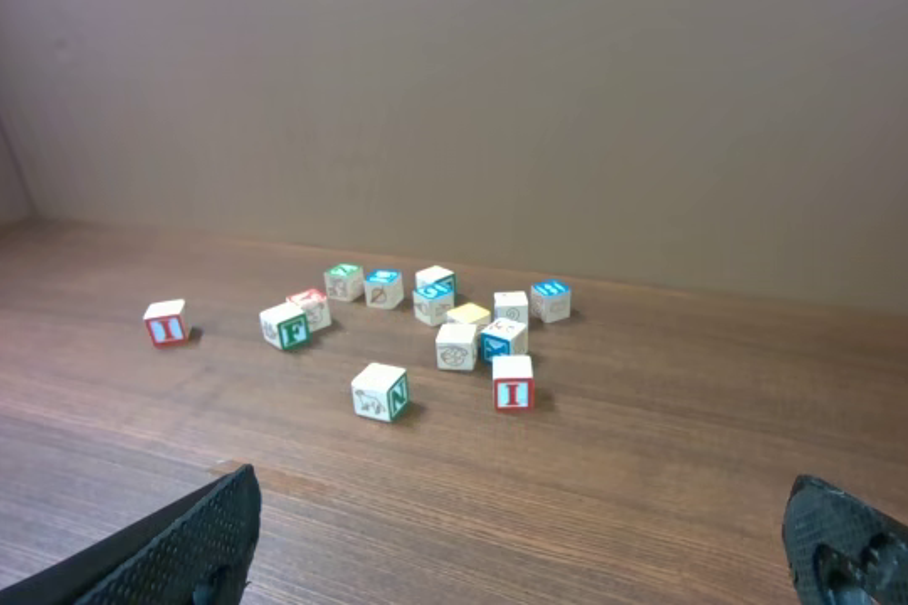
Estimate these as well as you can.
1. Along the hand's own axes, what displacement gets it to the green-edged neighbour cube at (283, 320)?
You'd move 0.217 m left, 0.147 m down and 0.363 m forward.
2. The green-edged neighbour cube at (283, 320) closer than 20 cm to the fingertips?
No.
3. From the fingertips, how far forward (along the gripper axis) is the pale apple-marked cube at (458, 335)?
It's 0.335 m.
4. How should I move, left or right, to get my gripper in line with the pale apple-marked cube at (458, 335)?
Looks like left.
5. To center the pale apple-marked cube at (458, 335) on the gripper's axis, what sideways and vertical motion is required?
To center the pale apple-marked cube at (458, 335) on the tool axis, the gripper moves 0.057 m left and 0.147 m down.
